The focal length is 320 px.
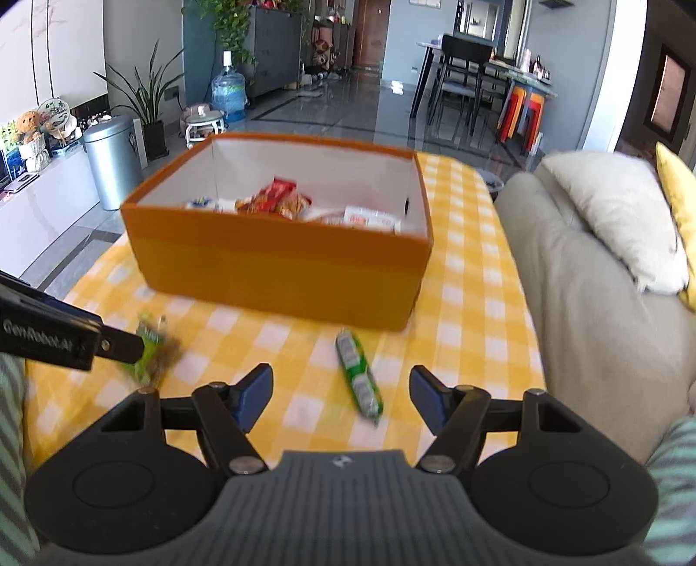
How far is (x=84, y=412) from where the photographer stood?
0.218 meters

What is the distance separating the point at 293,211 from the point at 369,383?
10.05 inches

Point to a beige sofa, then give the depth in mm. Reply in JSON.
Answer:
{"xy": [600, 304], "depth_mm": 418}

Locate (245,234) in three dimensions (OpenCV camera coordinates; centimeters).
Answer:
(-8.2, -5.0, 26.2)

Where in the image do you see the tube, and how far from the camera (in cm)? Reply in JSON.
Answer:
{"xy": [359, 376], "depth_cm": 26.5}

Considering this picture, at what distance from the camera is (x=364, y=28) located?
4.323m

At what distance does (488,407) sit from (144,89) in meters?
2.040

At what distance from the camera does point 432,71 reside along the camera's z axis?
277.6 cm

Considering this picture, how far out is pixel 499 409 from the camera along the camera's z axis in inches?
3.27

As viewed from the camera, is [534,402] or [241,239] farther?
[241,239]

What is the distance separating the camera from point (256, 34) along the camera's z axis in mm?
2027

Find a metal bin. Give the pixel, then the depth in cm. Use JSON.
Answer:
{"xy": [113, 161], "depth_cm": 106.1}

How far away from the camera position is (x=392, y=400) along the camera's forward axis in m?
0.272

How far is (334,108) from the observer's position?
2.646 meters

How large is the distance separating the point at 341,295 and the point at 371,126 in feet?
7.816

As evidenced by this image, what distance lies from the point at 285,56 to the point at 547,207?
125.93 inches

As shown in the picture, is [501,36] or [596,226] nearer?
[596,226]

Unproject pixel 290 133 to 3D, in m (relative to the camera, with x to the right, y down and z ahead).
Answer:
(-0.364, -1.091, 2.016)

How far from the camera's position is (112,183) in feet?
3.688

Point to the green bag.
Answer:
[150,352]
